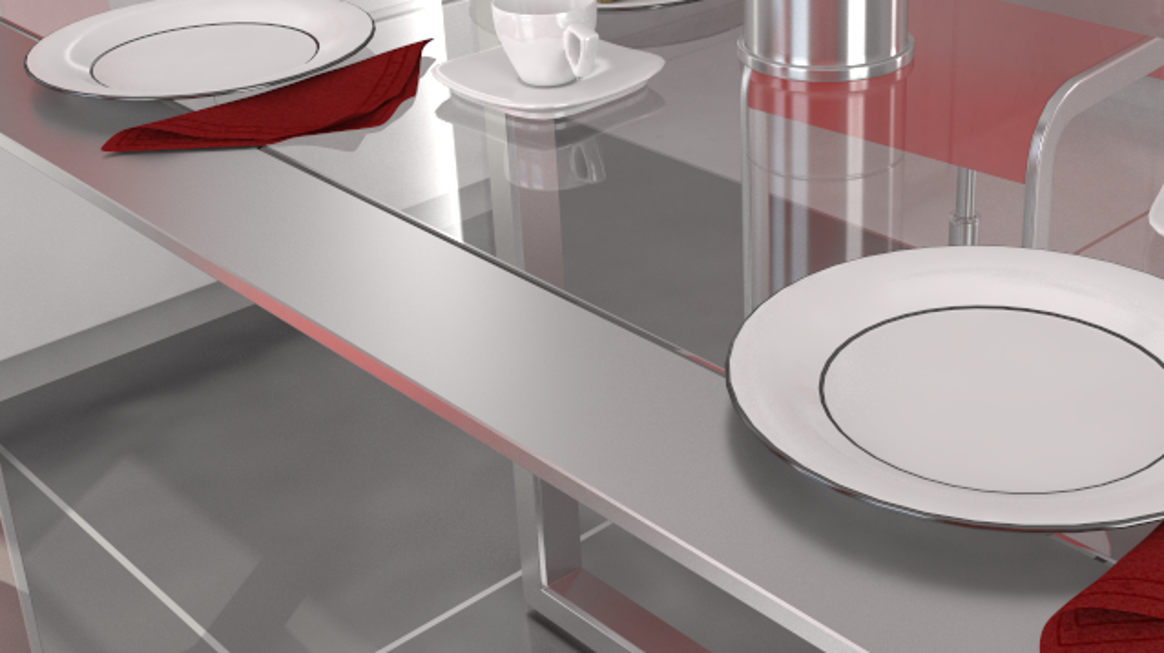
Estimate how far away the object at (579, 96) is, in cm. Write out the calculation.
Edges: (427, 75), (664, 62)
True size ≈ 14.4 cm
Apparent size = √((664 - 427)² + (75 - 62)²) = 237 px
Focal length ≈ 1620 px
Distance = focal length · true size / apparent size = 1620 · 14.4 / 237 = 98.4 cm
